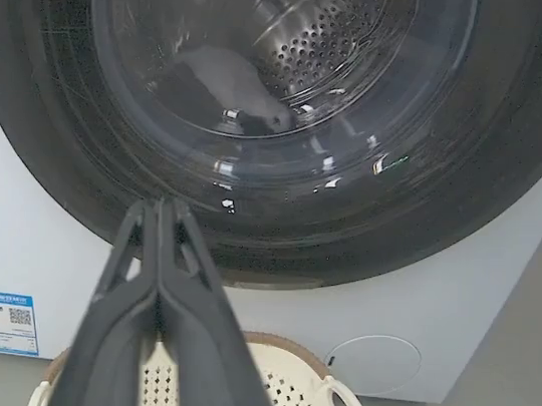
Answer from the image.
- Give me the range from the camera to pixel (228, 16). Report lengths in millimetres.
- ~444 millimetres
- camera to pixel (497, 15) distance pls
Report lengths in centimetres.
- ~41.2 centimetres
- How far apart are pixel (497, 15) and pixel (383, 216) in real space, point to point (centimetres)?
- ~18.7 centimetres
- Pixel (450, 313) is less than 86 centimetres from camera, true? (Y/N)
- Y
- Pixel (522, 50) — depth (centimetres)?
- ~41.3 centimetres
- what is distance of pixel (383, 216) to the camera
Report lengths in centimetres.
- ~48.2 centimetres
